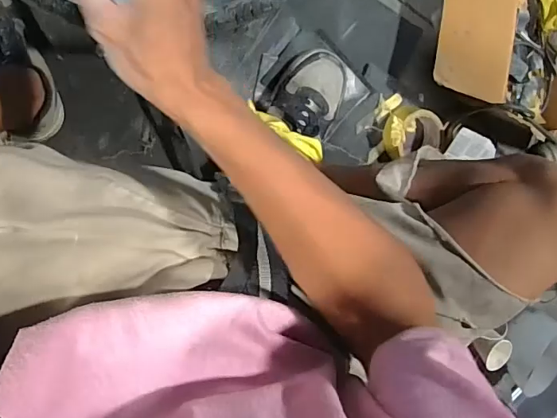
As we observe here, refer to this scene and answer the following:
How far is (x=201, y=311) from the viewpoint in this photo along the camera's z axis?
0.352m

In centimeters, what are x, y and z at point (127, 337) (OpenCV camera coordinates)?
(-9.6, 8.5, 30.1)

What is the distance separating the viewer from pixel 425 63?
2.590 ft

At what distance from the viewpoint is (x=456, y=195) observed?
1.510 feet

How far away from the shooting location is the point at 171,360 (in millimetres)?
323

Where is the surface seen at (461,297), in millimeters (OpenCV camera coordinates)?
(172, 77, 422)

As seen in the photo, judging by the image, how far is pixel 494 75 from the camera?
679mm

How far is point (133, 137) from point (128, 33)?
41.9 cm

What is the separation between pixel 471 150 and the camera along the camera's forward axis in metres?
0.788

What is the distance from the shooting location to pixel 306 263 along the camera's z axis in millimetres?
351

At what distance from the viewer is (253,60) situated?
0.691 metres

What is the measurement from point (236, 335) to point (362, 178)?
0.853 ft

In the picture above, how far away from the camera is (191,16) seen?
0.301 m

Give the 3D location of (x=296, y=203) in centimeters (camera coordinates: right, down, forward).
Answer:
(1.2, -0.4, 32.8)
